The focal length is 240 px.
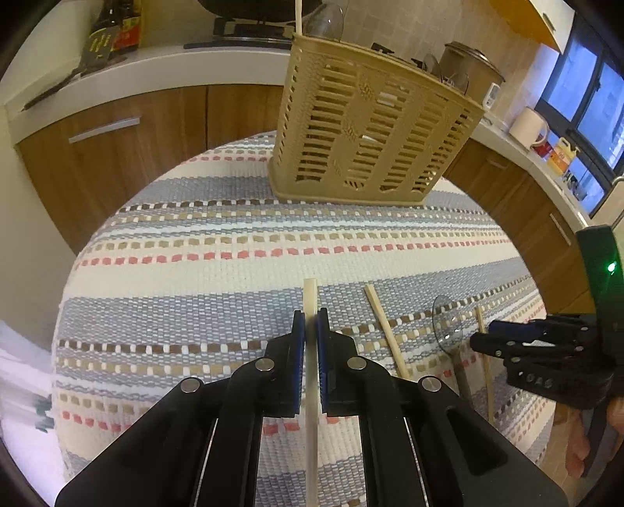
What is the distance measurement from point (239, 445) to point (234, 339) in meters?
0.102

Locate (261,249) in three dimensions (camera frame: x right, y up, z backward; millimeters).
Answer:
(-38, 8, -183)

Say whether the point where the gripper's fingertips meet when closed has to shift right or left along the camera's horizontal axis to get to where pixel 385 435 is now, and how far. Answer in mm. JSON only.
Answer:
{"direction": "right", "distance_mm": 19}

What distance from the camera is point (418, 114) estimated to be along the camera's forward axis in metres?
0.154

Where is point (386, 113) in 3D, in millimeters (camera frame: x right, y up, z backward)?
(58, 112, -153)

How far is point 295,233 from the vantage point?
0.200m

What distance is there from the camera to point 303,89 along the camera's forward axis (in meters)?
0.134

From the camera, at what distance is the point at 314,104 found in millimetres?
144

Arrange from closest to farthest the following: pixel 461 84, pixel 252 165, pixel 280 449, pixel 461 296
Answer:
pixel 280 449, pixel 461 296, pixel 252 165, pixel 461 84

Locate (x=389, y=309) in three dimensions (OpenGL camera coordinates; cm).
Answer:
(6.1, -4.0, -18.0)

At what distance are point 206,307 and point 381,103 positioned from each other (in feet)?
0.627

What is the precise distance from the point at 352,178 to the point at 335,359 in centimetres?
16.9

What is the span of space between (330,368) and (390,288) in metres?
0.125

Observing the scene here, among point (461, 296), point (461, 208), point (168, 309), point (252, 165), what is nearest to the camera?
point (168, 309)

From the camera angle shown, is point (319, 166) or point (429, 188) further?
point (429, 188)

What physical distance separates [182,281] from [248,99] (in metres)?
0.282

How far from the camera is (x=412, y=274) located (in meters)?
0.205

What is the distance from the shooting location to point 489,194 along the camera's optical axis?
2.295 feet

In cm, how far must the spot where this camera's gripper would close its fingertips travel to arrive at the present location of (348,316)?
4.7

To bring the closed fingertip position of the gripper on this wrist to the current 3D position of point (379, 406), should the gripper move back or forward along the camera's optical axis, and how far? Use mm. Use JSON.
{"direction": "back", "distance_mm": 72}

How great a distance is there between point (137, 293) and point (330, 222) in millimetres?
171

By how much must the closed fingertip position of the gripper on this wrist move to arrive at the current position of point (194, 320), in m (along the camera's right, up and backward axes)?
(-0.076, -0.006, -0.011)

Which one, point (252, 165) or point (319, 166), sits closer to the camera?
point (319, 166)

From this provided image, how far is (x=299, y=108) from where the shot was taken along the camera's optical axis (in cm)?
14.7

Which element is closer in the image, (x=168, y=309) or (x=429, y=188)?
(x=168, y=309)

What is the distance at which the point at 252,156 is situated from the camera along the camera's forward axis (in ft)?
0.804

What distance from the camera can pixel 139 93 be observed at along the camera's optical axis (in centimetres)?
20.2
